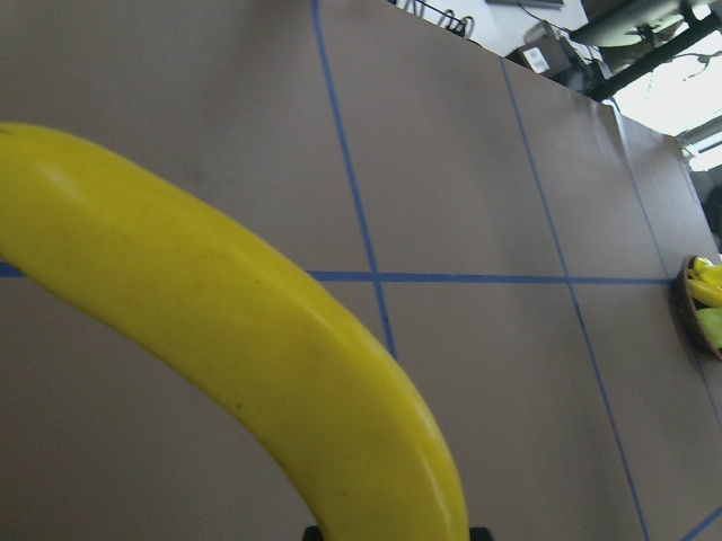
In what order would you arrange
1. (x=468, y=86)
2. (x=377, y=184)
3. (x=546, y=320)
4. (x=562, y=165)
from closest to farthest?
1. (x=377, y=184)
2. (x=546, y=320)
3. (x=468, y=86)
4. (x=562, y=165)

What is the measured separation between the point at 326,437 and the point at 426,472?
2.3 cm

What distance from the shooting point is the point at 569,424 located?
2.246 feet

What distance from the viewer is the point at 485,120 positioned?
795 mm

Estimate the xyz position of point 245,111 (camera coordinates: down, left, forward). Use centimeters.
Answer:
(-15.6, 11.2, 50.6)

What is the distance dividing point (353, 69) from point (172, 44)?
22.8 centimetres

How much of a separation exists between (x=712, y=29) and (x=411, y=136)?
2.941 feet

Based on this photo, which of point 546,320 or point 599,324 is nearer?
point 546,320

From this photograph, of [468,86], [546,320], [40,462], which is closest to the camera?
[40,462]

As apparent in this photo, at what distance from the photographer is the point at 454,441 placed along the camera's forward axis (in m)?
0.544

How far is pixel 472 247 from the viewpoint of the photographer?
67.0 cm

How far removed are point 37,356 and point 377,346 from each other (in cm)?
30.6

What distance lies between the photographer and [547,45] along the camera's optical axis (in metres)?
1.156

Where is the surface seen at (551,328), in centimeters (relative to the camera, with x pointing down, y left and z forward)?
(7.8, -26.4, 72.7)

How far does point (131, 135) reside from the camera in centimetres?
42.4

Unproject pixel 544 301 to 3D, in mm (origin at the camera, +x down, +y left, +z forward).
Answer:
(41, -258, 738)

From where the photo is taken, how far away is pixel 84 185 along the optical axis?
0.099 meters

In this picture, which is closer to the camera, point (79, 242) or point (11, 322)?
point (79, 242)

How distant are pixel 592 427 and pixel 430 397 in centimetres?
31.2

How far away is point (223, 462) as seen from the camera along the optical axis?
15.34 inches

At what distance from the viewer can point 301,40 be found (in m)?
0.589

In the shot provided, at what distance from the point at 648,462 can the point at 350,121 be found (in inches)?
26.01
